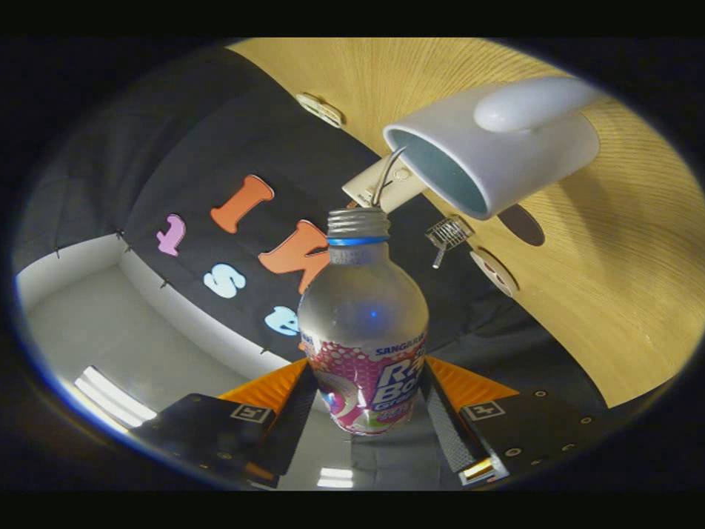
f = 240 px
Need the farther of the spot at pixel (339, 177) and the spot at pixel (465, 139) from the camera. Answer in JSON.
Answer:
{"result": "spot at pixel (339, 177)"}
what is distance of the spot at pixel (315, 265) to the camera
(Unit: centimeters) Answer in JSON.
Answer:
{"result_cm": 102.9}
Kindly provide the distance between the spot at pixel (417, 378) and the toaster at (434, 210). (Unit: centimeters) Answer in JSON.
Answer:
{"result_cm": null}
camera to the white cup at (490, 153) longer than camera to the spot at pixel (494, 415)? Answer in JSON.
Answer:
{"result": true}
